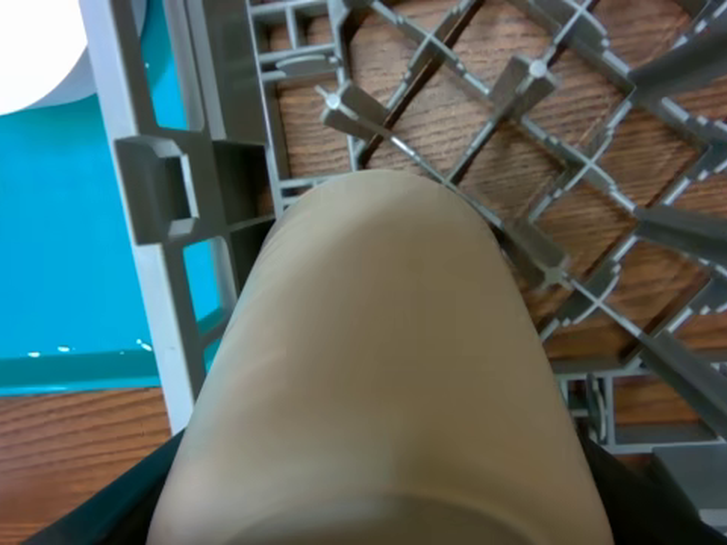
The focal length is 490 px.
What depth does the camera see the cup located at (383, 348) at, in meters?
0.071 meters.
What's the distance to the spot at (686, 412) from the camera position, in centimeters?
21.2 centimeters.
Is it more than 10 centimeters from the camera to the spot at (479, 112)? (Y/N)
Y.
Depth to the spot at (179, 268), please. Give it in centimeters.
14.3 centimeters.
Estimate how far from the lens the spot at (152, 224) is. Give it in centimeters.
13.8 centimeters.
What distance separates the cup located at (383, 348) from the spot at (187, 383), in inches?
3.7 inches.
